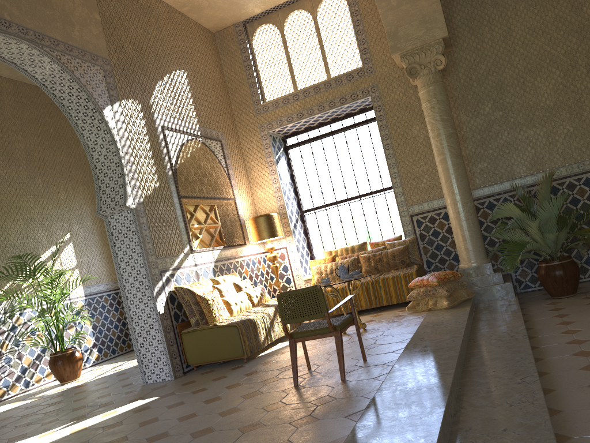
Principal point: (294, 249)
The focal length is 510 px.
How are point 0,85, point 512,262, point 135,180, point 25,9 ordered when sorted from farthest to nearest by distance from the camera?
1. point 0,85
2. point 512,262
3. point 135,180
4. point 25,9

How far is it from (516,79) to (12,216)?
12.3m

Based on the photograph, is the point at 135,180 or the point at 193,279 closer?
the point at 135,180

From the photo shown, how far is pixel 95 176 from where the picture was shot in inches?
363

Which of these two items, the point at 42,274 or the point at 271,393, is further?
the point at 42,274

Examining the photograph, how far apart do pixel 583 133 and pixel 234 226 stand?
8.00m

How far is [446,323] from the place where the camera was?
821 cm

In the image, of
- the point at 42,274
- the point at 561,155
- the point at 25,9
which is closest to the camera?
the point at 25,9

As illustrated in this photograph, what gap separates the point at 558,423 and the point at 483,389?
89 cm

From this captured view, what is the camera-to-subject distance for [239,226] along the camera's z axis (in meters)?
12.6

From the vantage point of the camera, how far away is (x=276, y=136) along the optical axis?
13894 millimetres

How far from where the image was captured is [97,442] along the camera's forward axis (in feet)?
20.1

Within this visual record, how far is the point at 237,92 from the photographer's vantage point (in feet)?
44.7

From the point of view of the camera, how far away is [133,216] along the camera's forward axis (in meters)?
9.00

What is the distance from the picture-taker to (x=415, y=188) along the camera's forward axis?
39.7 feet

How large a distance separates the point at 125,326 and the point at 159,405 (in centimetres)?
878

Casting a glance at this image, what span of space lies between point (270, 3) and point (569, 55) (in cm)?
708

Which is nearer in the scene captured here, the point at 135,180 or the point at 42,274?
the point at 135,180

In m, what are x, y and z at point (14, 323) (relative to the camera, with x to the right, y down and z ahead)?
(-6.63, 1.73, 12.07)

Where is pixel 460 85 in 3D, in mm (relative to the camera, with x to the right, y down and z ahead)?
(3762, -3742, 11585)

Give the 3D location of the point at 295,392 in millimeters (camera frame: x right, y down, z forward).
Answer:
(11, 1733, 6212)

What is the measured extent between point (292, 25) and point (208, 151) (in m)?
4.18

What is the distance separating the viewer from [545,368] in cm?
605
